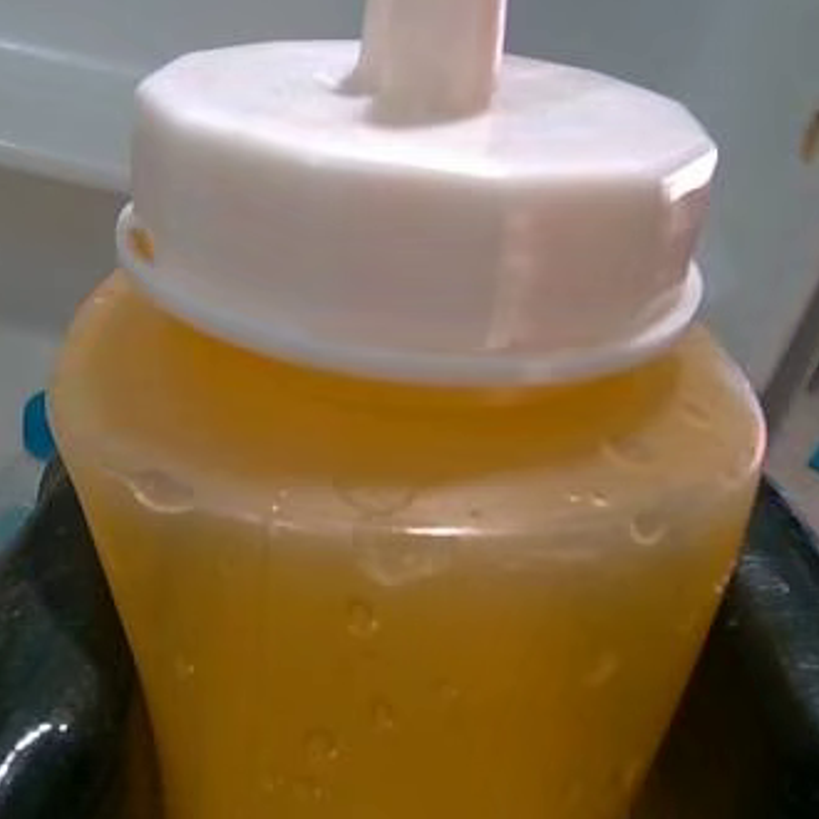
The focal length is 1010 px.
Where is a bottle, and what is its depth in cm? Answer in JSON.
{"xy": [408, 443], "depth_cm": 5.7}
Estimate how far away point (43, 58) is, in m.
0.315
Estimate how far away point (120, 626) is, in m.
0.062
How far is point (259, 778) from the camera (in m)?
0.061
